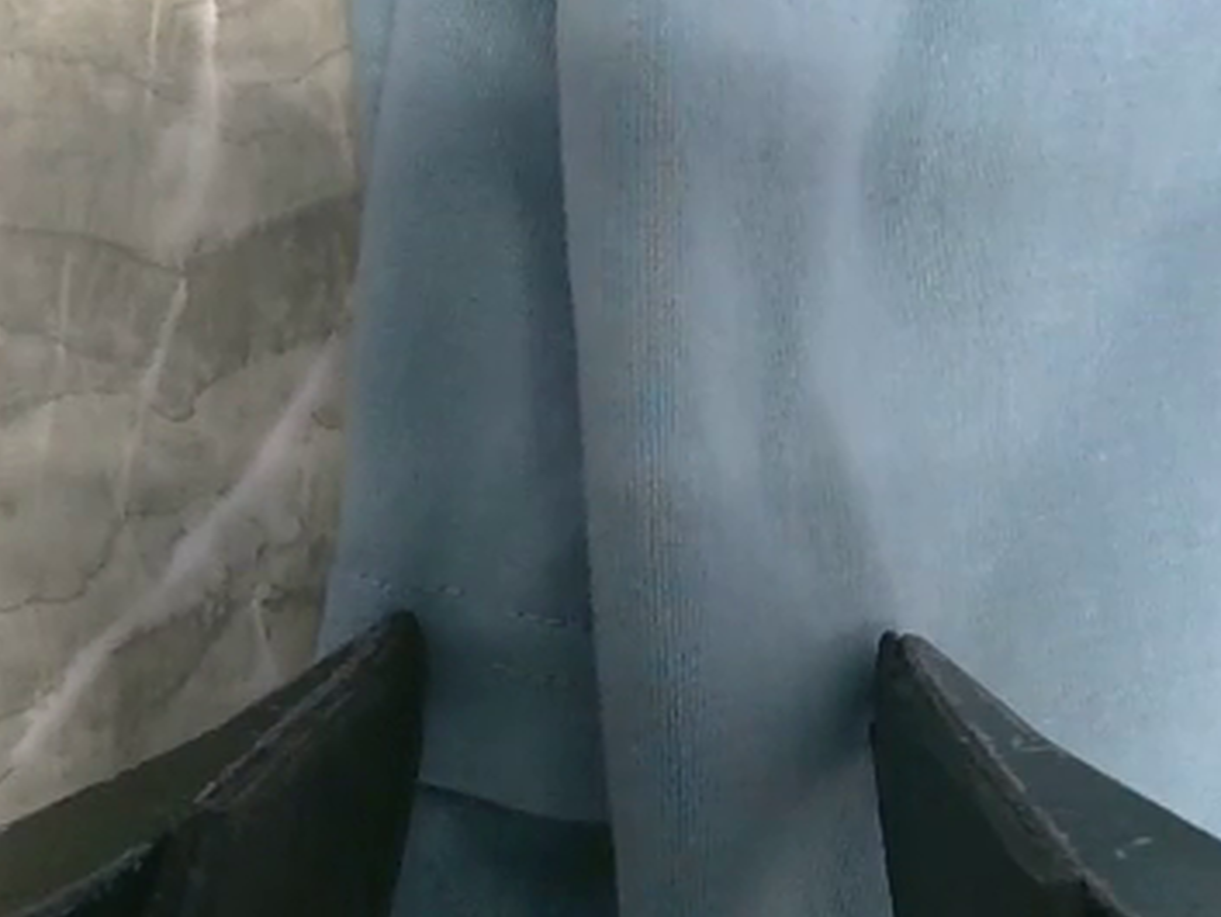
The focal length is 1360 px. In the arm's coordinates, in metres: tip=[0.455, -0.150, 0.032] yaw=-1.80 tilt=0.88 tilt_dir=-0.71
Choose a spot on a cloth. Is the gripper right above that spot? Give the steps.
Cloth: at (1101, 174)
Where the gripper would land: (640, 657)
Gap right in the image ≈ 0.060 m
Gap up in the image ≈ 0.055 m
Image right, in the arm's axes = (cos(yaw), sin(yaw)) = (cos(-1.80), sin(-1.80)) = (-0.227, -0.974)
Image up, in the arm's axes = (-sin(yaw), cos(yaw)) = (0.974, -0.227)
Move = gap right × image right + gap up × image up = 0.060 × (-0.227, -0.974) + 0.055 × (0.974, -0.227) = (0.040, -0.071) m
Goal = tip + move = (0.455, -0.150) + (0.040, -0.071) = (0.495, -0.221) m
Length of the move = √(0.040² + (-0.071)²) = 0.081 m
Lined up (within 0.02 m)? 0.081 ≥ 0.02, so no
